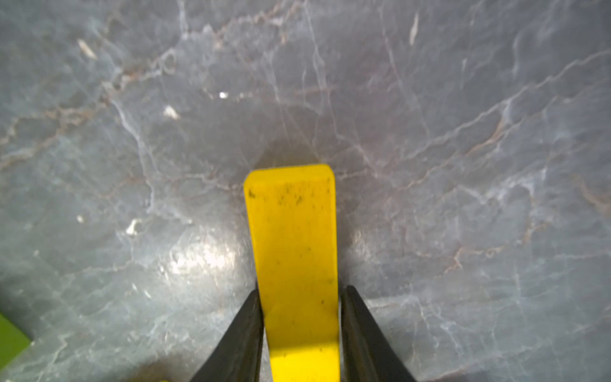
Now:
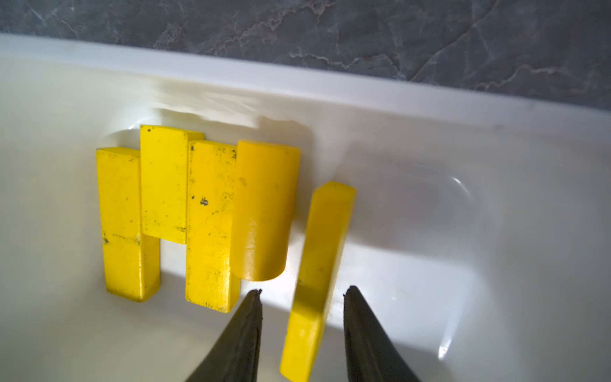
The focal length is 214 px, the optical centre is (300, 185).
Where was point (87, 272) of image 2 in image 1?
out of view
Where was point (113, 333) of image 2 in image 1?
out of view
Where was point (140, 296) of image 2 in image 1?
out of view
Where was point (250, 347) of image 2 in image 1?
on the gripper
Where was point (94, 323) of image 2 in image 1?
out of view
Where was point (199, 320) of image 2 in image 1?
out of view
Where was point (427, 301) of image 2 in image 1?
out of view
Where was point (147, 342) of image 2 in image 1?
out of view
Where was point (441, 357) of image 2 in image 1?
out of view
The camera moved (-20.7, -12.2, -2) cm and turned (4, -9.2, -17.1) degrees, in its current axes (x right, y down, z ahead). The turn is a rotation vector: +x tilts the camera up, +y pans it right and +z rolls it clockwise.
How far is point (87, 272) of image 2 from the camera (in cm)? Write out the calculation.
Same point in image 1: out of view, so can't triangulate
Depth ≈ 14.2 cm
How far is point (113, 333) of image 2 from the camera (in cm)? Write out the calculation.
Same point in image 1: out of view, so can't triangulate
Depth ≈ 13.5 cm
